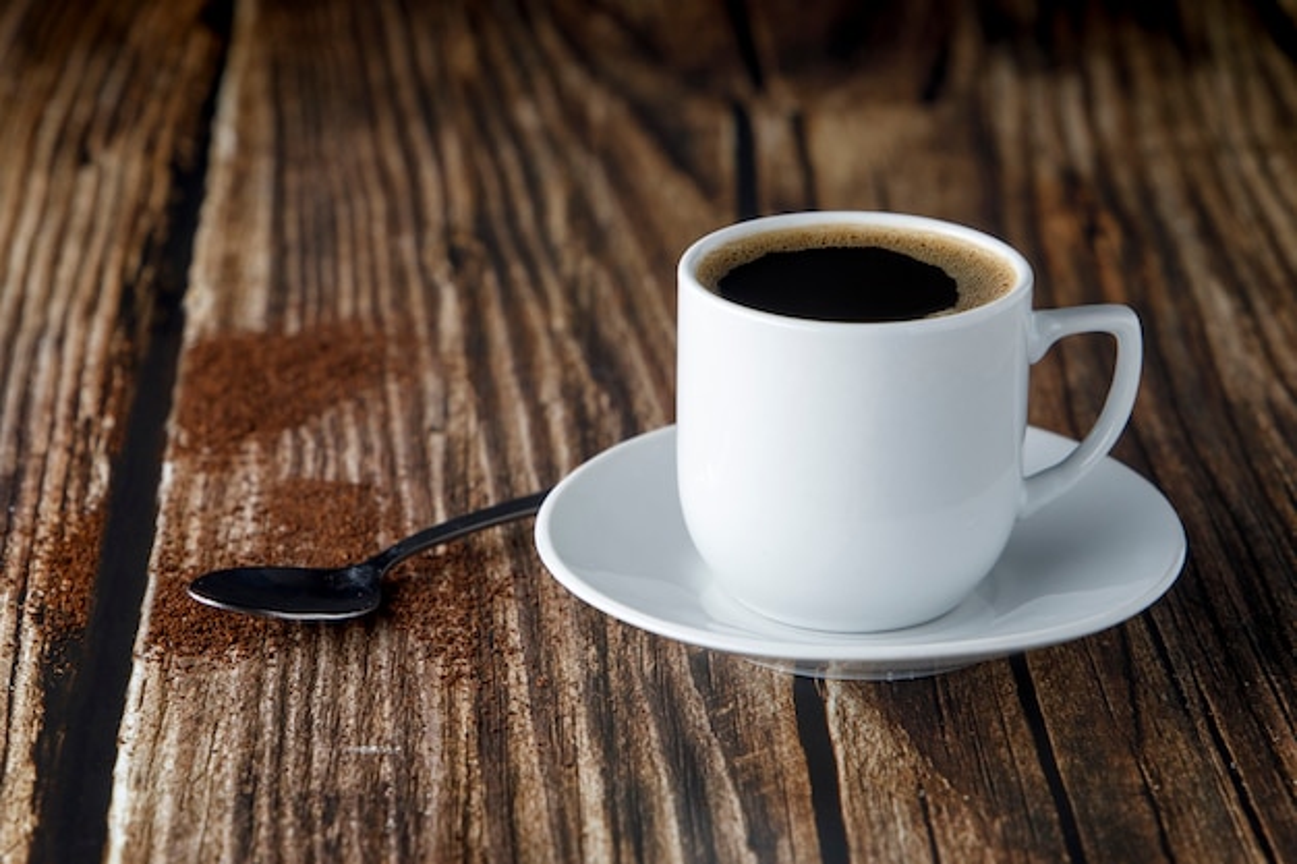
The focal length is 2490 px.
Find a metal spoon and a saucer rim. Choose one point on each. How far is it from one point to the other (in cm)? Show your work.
Metal spoon: at (338, 581), depth: about 61.5 cm
Saucer rim: at (858, 643), depth: about 56.0 cm
Gap across the image: about 12.4 cm
Depth gap = 61.5 - 56.0 = 5.5 cm
Distance = sqrt(gap across the image^2 + depth gap^2) = sqrt(12.4^2 + 5.5^2) = 13.6 cm
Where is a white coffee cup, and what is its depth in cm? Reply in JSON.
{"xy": [867, 436], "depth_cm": 54.5}
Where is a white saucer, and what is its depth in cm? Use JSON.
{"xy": [997, 620], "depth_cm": 57.1}
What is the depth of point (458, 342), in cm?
77.4
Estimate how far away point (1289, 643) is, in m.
0.59
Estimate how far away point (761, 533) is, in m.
0.56
